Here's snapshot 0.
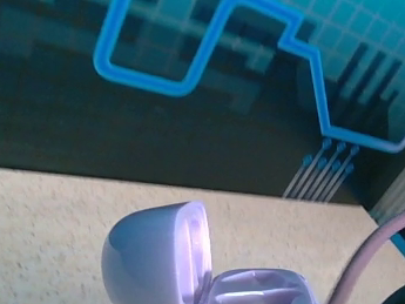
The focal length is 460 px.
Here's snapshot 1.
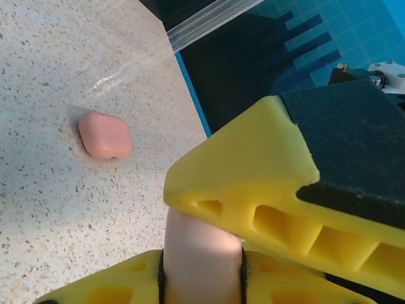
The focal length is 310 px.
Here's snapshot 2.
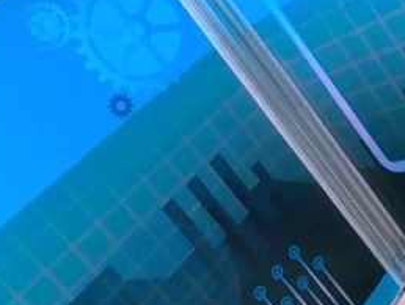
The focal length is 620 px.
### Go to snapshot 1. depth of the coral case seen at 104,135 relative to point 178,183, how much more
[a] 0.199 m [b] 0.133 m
a

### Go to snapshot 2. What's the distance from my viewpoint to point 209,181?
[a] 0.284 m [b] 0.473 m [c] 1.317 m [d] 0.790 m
d

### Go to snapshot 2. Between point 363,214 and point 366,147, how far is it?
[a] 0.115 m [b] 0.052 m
a

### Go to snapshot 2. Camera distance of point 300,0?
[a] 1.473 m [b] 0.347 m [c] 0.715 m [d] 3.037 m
c

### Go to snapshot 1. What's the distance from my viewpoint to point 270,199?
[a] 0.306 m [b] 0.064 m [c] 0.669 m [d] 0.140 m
b

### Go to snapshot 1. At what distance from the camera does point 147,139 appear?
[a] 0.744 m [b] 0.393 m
b

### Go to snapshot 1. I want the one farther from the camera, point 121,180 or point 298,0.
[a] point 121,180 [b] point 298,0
b

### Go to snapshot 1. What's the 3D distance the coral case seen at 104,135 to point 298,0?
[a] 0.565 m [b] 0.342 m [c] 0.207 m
a

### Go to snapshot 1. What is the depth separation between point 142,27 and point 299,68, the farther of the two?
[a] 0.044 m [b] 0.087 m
b

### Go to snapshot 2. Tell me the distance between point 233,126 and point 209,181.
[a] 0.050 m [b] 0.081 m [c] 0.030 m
b

